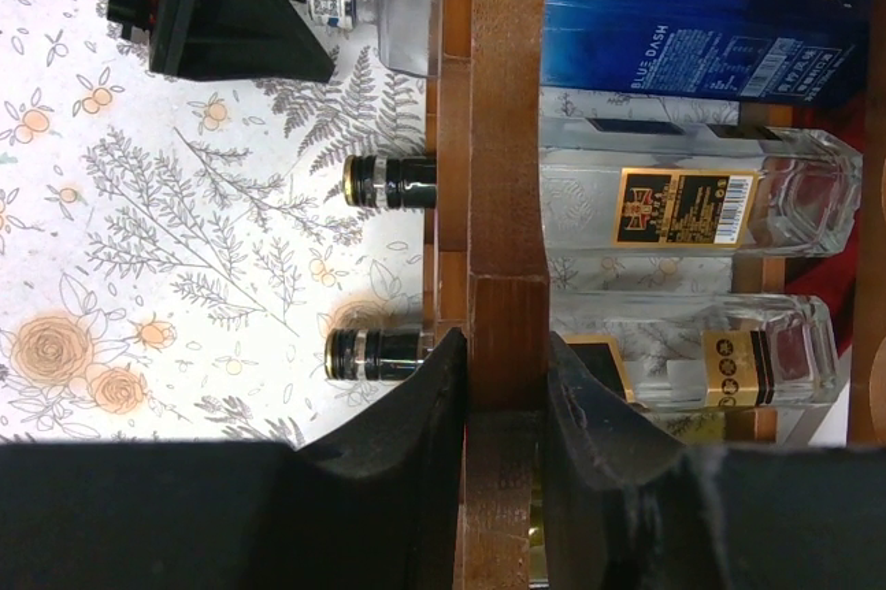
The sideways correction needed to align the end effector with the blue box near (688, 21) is 8.9 cm to the right.
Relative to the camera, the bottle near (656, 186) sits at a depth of 30.4 cm.
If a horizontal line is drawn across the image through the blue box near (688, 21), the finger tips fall below it.
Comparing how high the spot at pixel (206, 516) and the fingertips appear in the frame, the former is lower.
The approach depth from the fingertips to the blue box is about 19.7 cm.
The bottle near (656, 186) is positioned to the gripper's right.
